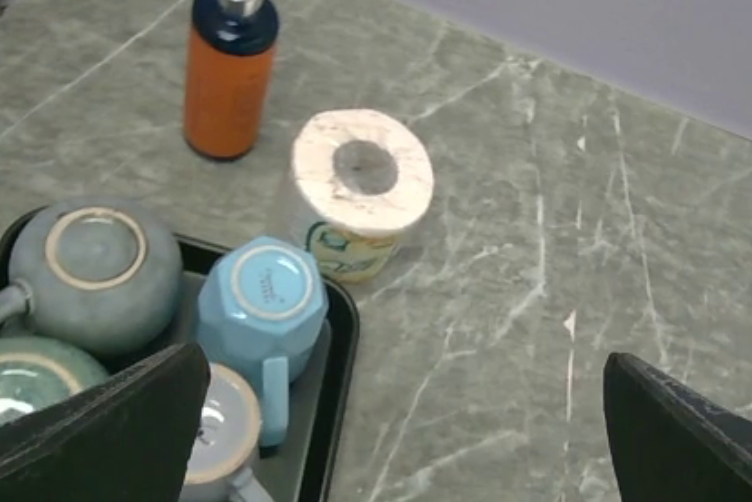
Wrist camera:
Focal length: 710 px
How far is the light blue mug at pixel <264, 295> from the end of the gripper fingers?

10.7 inches

By how much, and which way, is the black tray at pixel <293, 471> off to the side of the gripper?

3.4 inches to the left

Looking at this photo, what's the depth of the black tray?

18.7 inches

